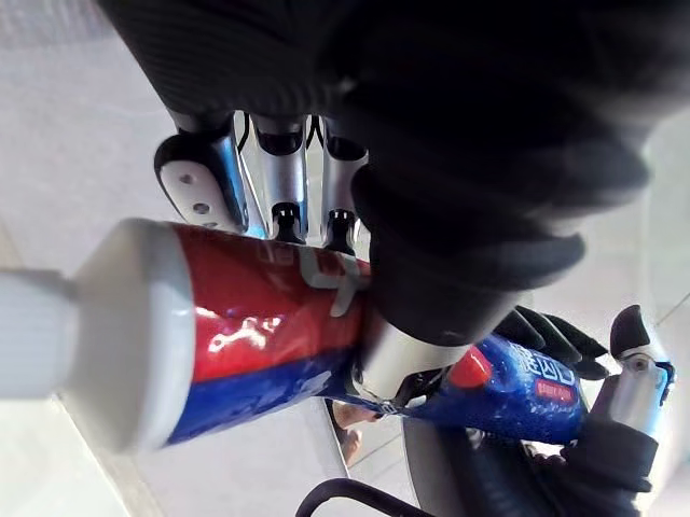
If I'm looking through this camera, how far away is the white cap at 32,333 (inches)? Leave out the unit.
2.1
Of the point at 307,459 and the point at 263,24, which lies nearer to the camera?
point at 263,24
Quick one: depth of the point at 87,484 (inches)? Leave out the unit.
12.9
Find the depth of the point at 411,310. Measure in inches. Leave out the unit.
2.9
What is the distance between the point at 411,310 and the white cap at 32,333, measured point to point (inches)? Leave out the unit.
2.7
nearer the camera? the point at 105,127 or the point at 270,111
point at 270,111
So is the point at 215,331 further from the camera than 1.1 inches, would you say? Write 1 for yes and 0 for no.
1
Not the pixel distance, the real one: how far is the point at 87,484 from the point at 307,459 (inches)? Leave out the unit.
12.9
